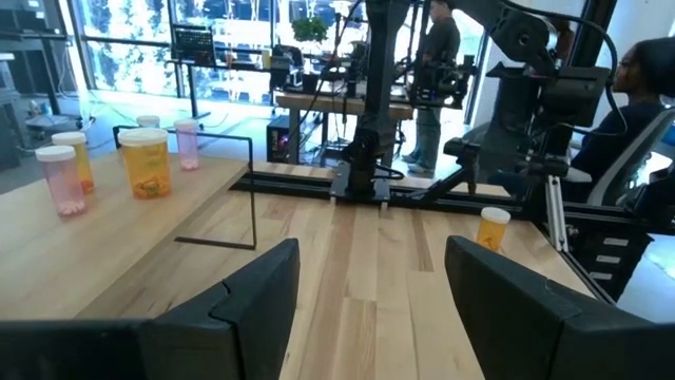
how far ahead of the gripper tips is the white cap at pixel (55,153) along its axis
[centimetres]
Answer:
19.9 centimetres.
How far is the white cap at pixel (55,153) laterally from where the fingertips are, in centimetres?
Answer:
26.7 centimetres to the left, approximately.
